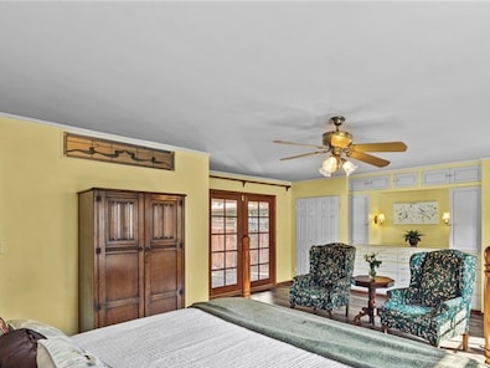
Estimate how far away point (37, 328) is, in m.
1.785
